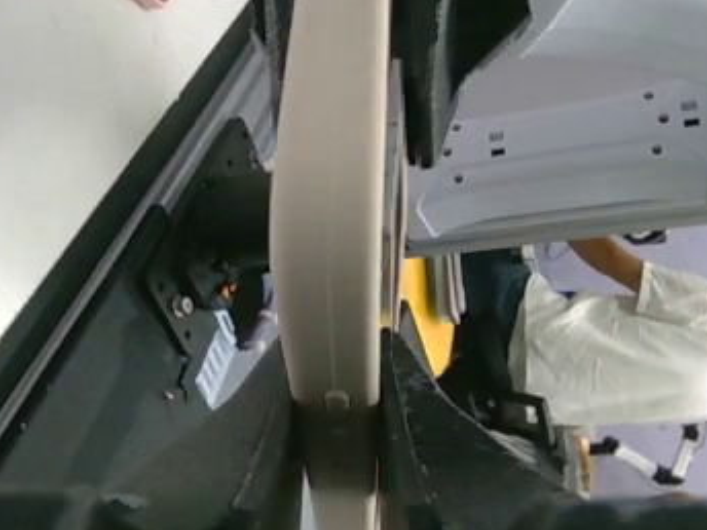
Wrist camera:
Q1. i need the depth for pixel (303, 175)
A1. Around 8.8cm.

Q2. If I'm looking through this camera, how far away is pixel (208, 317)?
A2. Around 54.0cm.

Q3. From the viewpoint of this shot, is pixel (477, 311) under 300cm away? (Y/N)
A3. Y.

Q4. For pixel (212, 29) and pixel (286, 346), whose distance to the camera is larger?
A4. Pixel (212, 29).

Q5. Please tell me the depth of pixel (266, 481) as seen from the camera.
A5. Around 8.2cm.

